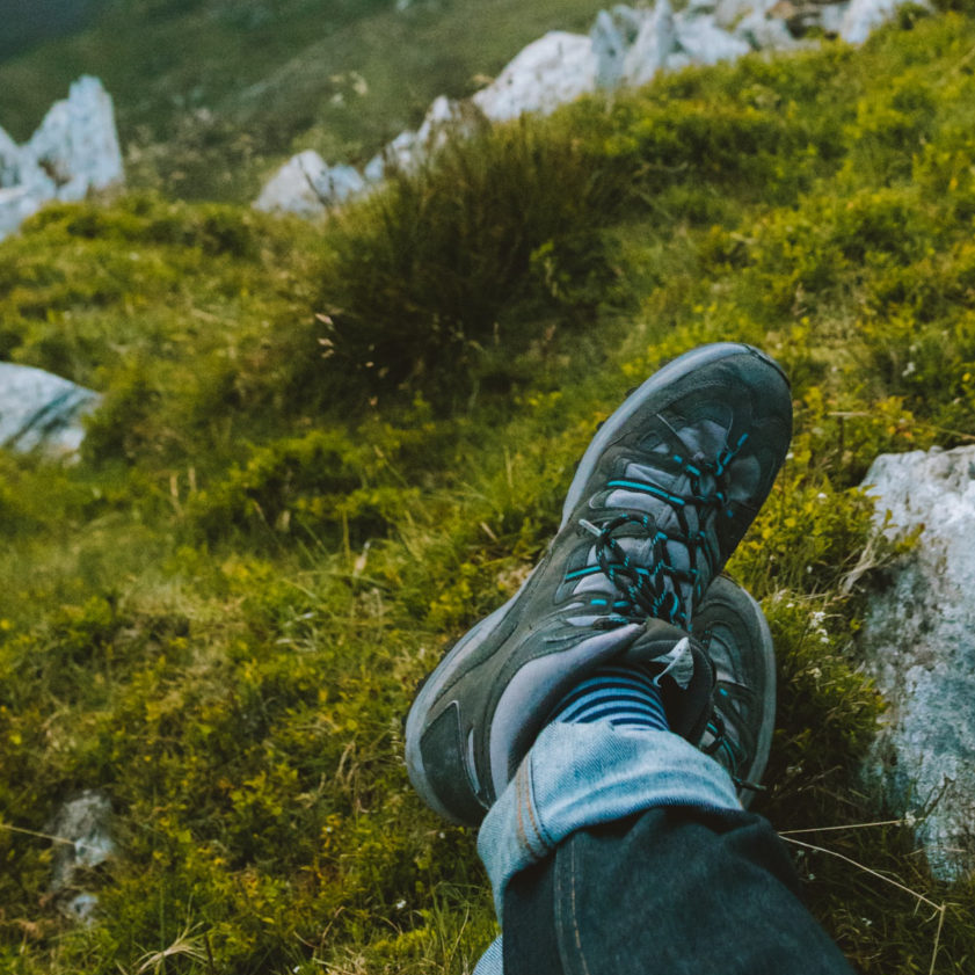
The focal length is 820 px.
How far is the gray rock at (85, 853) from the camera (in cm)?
237.3
